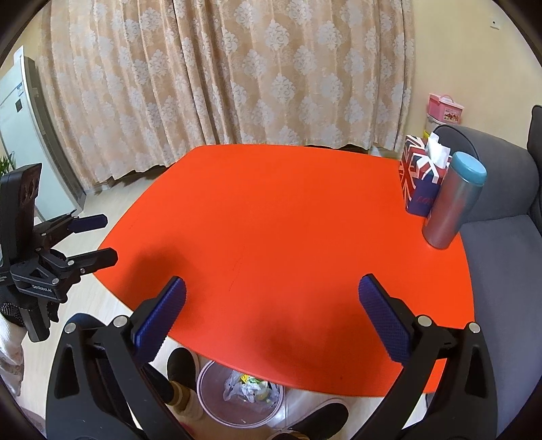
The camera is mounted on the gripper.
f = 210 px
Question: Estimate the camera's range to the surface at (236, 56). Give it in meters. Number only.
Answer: 0.836

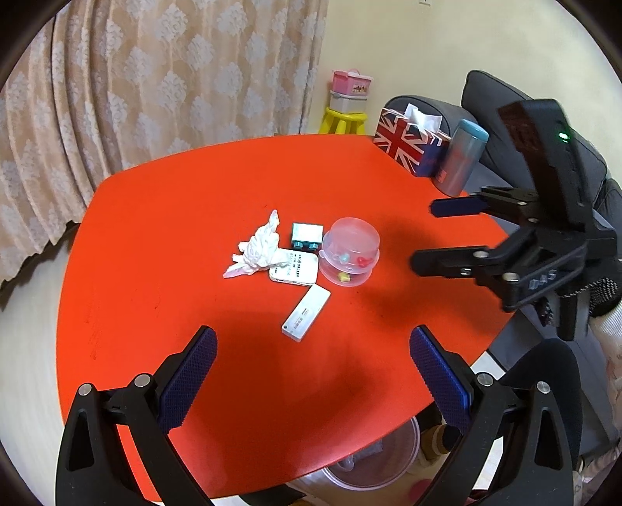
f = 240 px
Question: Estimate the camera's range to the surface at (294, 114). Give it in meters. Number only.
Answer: 1.201

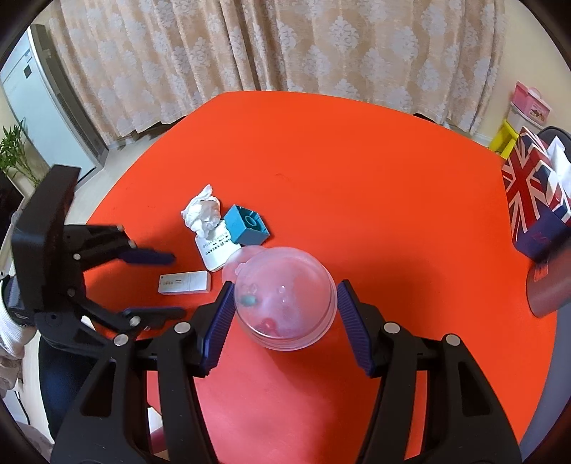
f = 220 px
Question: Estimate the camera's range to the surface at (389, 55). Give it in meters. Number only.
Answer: 0.665

